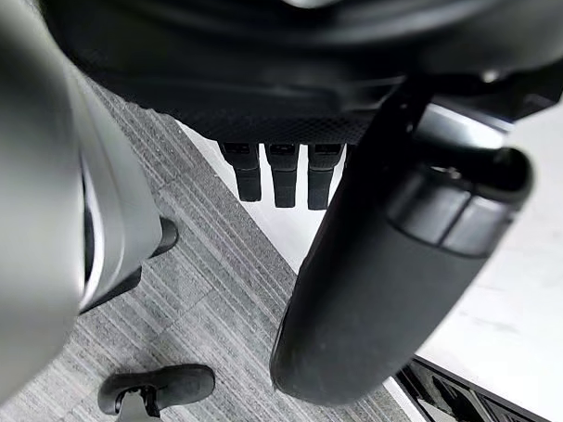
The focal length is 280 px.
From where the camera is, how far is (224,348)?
545 mm

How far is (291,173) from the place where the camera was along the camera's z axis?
14.8 cm

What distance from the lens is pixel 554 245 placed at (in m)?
0.12

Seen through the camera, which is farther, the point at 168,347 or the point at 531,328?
the point at 168,347

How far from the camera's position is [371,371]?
6.0cm

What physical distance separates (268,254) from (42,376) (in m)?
0.44

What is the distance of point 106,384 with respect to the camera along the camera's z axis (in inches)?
19.49

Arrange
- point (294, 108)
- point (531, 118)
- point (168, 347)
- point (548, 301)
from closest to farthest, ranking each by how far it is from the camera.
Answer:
point (294, 108), point (531, 118), point (548, 301), point (168, 347)

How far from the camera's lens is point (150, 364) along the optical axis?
0.51 metres

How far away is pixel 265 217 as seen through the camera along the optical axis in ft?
1.65

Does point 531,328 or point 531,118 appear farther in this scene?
point 531,328

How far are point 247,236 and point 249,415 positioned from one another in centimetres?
36.6

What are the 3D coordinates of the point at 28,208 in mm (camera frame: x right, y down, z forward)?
(-107, -1, 124)

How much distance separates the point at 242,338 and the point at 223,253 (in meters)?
0.18

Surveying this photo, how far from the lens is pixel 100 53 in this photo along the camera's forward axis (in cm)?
4.9

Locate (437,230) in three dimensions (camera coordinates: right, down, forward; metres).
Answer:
(0.024, 0.003, 0.042)

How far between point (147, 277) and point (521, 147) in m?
0.56

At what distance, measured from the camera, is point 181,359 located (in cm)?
52.7

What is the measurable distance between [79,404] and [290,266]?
0.45 meters

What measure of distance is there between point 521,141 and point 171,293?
1.817 feet

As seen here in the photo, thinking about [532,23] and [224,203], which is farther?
[224,203]

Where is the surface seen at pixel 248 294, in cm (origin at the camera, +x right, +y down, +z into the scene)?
(-6.8, 17.1, 56.6)

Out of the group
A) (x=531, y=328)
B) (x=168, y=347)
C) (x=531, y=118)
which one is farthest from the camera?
(x=168, y=347)
